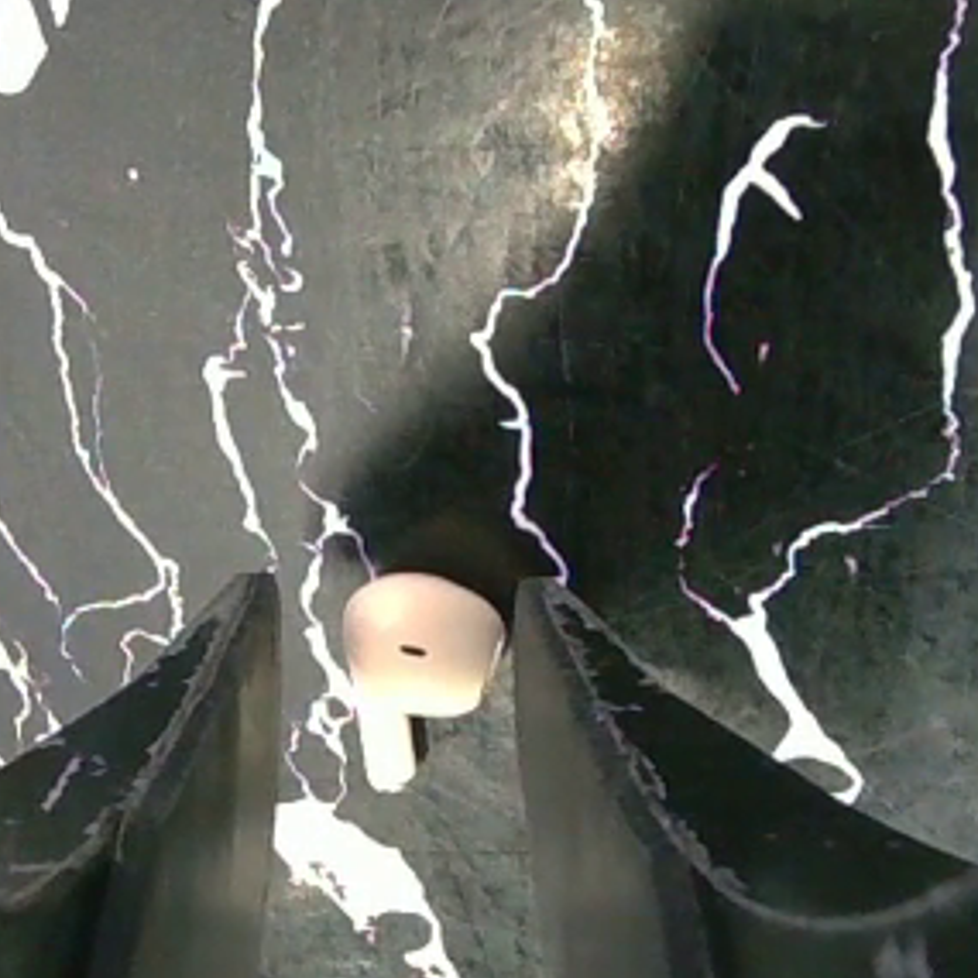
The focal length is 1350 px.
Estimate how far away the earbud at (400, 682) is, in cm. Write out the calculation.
Actual size ≈ 1.4 cm
Edge pixels: (355, 682), (482, 682)
Size in pixels = 482 - 355 = 127 px
Depth = focal length × actual size / size in pixels = 1350 × 1.4 / 127 = 14.9 cm
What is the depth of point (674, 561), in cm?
14.4
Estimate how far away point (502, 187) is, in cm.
13.6
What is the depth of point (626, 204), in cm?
13.2
